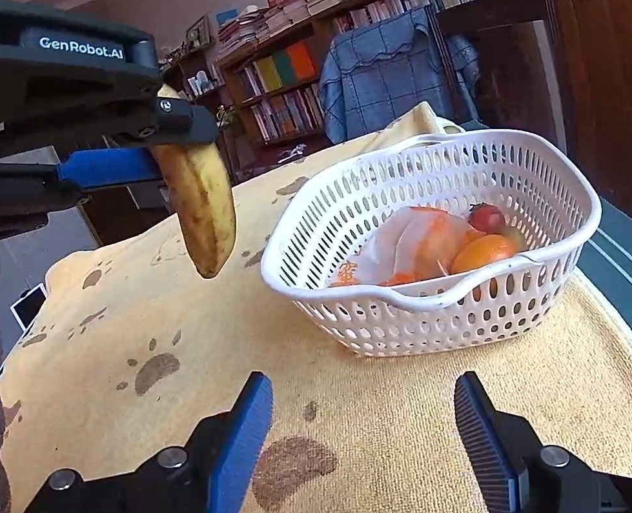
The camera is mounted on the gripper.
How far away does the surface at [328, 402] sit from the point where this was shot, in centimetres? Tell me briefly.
The distance between the lens and the surface at [328, 402] is 19.9 centimetres.

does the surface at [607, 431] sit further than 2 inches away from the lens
yes

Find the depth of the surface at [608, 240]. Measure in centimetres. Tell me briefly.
The camera sees the surface at [608, 240] at a depth of 21.9 centimetres.

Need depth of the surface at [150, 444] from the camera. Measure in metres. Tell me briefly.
From where the picture was taken, the surface at [150, 444] is about 0.219 metres away.

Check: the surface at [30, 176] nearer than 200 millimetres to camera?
yes

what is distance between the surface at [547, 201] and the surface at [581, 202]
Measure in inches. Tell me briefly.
distance from the surface at [547, 201] to the surface at [581, 202] is roughly 2.0 inches

